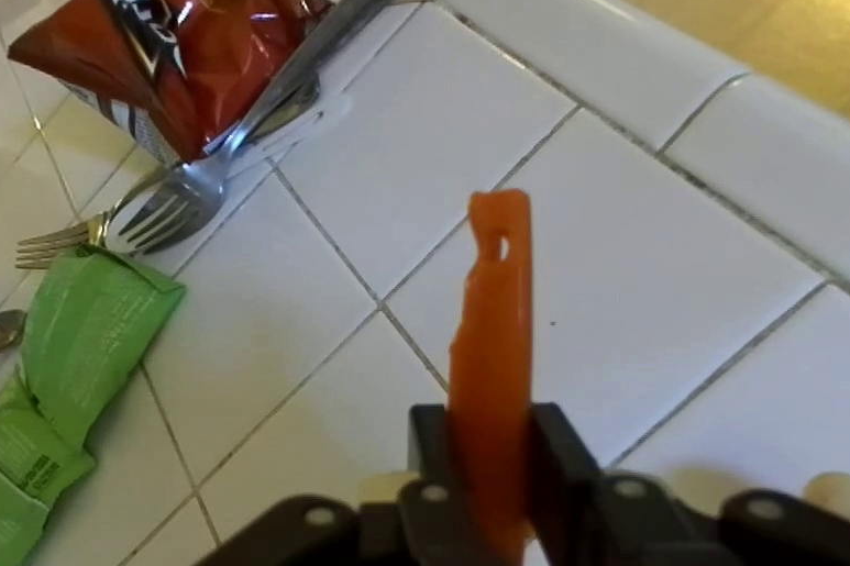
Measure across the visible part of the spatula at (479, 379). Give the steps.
Real size ≈ 1.6 cm
Edge pixels: (449, 379), (531, 379)
Apparent size = 531 - 449 = 82 px
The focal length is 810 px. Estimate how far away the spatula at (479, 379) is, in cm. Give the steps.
Depth = focal length × real size / apparent size = 810 × 1.6 / 82 = 15.8 cm
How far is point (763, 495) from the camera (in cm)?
12.3
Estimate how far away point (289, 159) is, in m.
0.392
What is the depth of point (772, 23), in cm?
138.0
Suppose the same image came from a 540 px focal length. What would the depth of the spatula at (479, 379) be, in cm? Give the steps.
Depth = focal length × real size / apparent size = 540 × 1.6 / 82 = 10.5 cm
